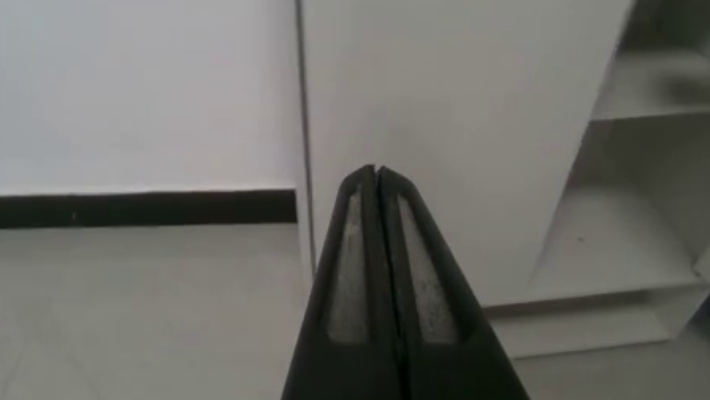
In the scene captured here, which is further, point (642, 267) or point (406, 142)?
point (642, 267)

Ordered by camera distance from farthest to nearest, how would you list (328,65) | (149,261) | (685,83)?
(149,261), (685,83), (328,65)

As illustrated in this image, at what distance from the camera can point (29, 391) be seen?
528 millimetres

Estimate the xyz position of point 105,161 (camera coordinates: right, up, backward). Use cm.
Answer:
(-30.6, 4.8, -62.4)

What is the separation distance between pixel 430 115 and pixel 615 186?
39.3cm

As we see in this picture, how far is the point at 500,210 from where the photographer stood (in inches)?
16.26

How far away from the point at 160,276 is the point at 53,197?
0.176 m

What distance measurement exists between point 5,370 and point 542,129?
1.933 ft

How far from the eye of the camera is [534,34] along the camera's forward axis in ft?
1.049

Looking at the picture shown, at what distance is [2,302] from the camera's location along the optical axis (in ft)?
1.963

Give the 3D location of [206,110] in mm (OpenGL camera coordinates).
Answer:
(-172, 103, -595)

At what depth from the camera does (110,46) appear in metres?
0.541

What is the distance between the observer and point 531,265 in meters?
0.473

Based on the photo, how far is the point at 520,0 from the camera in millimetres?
304

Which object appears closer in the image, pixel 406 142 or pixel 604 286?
pixel 406 142

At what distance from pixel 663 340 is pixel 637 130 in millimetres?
243

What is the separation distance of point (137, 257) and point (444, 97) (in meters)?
0.478

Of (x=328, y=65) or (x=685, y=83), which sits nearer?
(x=328, y=65)

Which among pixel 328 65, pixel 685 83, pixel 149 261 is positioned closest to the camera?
pixel 328 65

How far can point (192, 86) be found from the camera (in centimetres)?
57.5

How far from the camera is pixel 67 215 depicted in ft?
2.166

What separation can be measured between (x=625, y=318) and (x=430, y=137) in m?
0.401

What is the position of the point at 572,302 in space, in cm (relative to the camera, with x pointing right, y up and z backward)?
(25.2, -11.9, -60.9)
